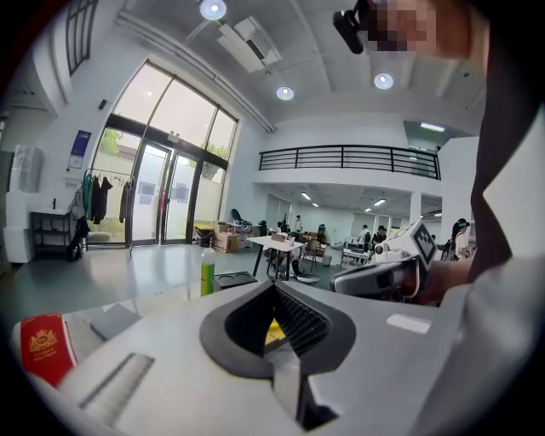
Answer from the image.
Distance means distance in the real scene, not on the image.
measured distance pixel (296, 134) to pixel (302, 203)	4.12 metres
farther of pixel (216, 286) and pixel (296, 134)	pixel (296, 134)
pixel (186, 176) camera range	3.02 metres
Euclidean pixel (281, 152)–pixel (178, 274)	4.82 metres
more distant: pixel (178, 274) or pixel (281, 152)	pixel (281, 152)
camera-to-pixel (302, 203) distance	7.58 metres
measured depth of pixel (249, 137)	4.40 metres
pixel (186, 176) to pixel (249, 137) straight line	2.79 metres
